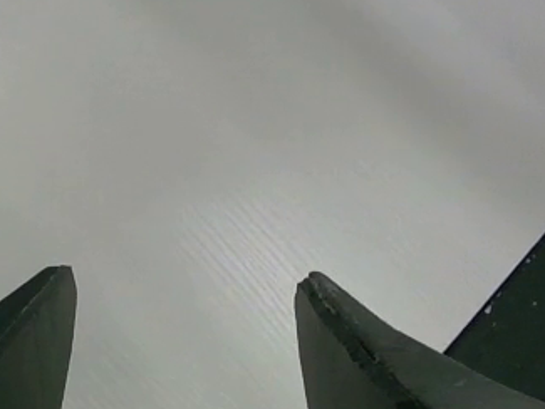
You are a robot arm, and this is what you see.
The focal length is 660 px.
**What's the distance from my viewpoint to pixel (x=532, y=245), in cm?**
45 cm.

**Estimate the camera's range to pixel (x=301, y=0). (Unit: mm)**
444 mm.

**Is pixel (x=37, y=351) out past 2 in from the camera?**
Yep.

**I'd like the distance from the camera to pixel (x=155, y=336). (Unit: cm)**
36 cm.

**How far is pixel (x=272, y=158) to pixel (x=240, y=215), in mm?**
43 mm.

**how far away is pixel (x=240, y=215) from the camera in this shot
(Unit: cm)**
39 cm.

